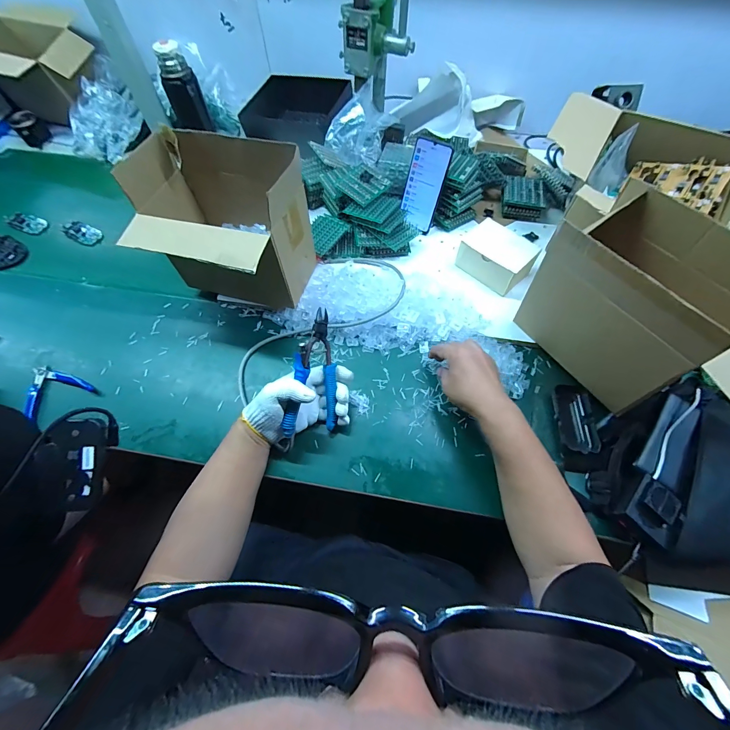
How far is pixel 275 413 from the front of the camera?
47.5cm

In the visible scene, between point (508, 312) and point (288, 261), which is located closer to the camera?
point (288, 261)

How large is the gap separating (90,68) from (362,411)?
1093 mm

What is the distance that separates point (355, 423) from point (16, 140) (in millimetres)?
1286

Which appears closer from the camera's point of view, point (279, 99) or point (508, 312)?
point (508, 312)

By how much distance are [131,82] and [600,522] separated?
1.234 m

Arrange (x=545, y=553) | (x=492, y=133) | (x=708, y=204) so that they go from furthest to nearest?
(x=492, y=133)
(x=708, y=204)
(x=545, y=553)

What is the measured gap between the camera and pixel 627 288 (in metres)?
0.409

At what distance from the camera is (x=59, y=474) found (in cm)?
37.6

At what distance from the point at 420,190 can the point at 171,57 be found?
0.595 m

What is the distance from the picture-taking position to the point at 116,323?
0.630 metres

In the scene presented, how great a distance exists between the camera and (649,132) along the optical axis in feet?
2.062

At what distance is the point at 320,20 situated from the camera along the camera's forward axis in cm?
84.5

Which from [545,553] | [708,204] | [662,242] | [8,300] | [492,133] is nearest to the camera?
[545,553]

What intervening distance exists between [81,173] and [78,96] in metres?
0.207

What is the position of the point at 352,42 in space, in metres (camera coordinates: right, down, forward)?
(-0.022, -0.566, 0.601)

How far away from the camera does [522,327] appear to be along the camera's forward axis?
23.80 inches

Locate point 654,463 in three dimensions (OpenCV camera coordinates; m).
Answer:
(0.415, 0.141, 0.491)

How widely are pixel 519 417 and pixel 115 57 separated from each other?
41.05 inches

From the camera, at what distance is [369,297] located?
617 mm

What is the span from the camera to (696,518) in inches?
17.41

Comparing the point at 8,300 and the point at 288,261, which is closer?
the point at 288,261

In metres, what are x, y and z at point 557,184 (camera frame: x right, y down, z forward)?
(0.407, -0.382, 0.725)
